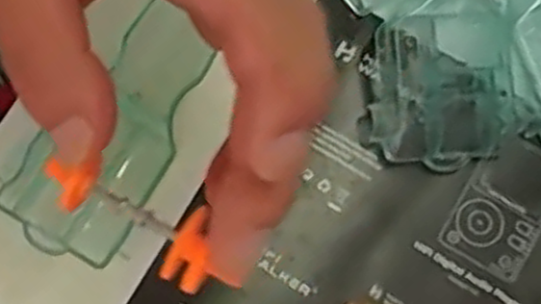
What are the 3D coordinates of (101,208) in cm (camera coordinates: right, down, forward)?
(-6.5, 2.2, 28.9)

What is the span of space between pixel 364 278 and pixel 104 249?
0.102 meters

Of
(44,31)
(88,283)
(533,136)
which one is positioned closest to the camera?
(44,31)

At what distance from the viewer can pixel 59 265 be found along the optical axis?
0.955ft

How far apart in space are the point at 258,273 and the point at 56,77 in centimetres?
13.5

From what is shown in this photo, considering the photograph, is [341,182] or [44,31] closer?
[44,31]

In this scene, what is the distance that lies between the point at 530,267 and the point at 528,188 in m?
0.032

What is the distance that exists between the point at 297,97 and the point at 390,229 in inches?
6.03

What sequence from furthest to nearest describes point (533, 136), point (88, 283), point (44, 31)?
1. point (533, 136)
2. point (88, 283)
3. point (44, 31)

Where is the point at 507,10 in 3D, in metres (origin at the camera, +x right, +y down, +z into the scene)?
(0.095, -0.057, 0.313)

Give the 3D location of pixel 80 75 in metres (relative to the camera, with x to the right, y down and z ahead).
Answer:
(-0.049, -0.020, 0.194)

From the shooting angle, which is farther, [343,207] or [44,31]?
[343,207]

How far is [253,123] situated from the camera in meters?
0.170

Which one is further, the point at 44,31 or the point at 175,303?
the point at 175,303

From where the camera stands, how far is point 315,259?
30.3 centimetres

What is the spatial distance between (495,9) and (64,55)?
0.188 metres

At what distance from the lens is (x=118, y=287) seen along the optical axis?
0.286m

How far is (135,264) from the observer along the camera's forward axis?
284 mm

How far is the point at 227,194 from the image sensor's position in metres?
0.188

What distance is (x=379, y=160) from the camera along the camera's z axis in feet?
1.023

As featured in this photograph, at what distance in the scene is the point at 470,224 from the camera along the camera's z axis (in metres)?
0.312

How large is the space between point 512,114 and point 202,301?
14.5cm

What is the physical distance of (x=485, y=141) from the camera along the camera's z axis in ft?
1.033
